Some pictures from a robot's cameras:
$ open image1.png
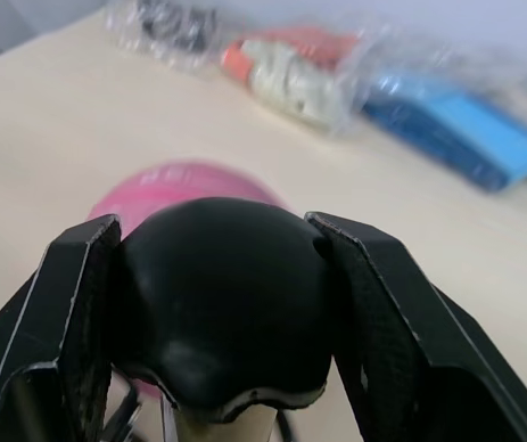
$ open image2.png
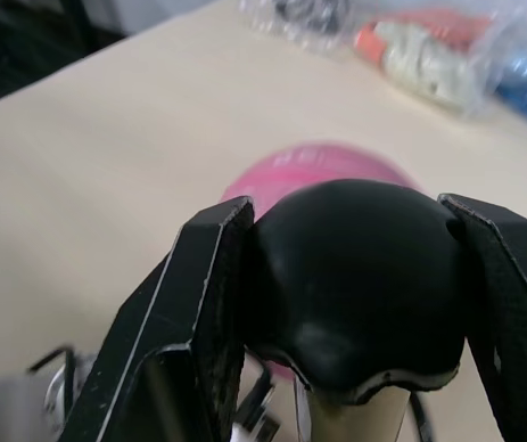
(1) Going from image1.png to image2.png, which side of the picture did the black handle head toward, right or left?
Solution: right
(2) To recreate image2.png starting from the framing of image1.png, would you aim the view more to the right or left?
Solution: left
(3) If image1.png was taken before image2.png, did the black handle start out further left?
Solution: yes
